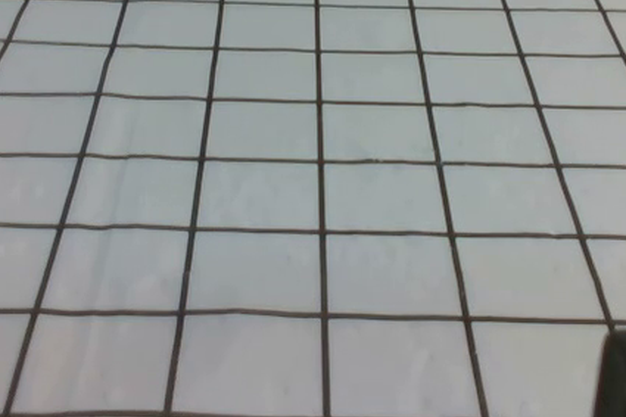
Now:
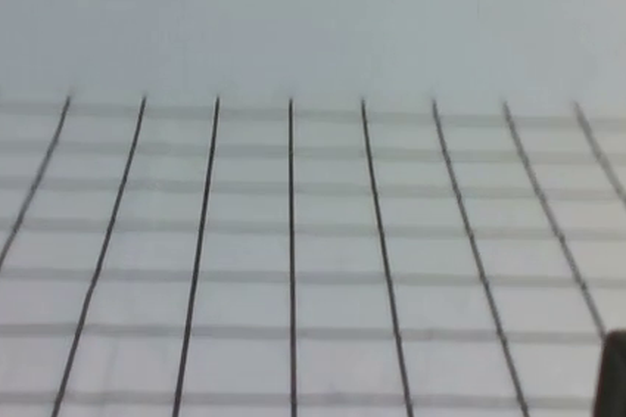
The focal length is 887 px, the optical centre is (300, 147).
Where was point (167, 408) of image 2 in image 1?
[191, 164]
